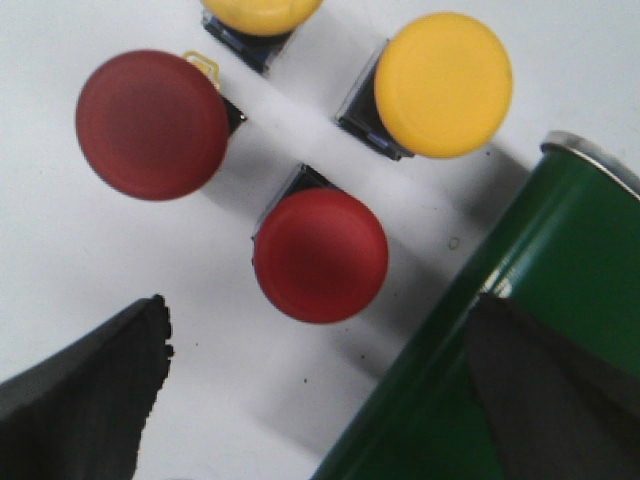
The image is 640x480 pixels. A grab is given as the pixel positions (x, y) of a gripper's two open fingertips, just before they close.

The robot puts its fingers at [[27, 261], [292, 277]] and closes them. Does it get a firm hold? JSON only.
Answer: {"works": false, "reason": "misses"}

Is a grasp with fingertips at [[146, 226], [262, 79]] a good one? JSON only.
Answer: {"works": true}

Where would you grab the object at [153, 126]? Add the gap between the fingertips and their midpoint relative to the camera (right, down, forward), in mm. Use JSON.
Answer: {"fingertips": [[165, 225], [180, 29]], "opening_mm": 62, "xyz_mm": [-47, -28, 157]}

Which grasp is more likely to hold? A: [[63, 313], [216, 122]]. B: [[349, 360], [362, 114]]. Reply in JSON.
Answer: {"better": "B", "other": "misses"}

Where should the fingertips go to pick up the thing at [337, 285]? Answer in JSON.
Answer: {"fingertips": [[231, 279], [394, 201]]}

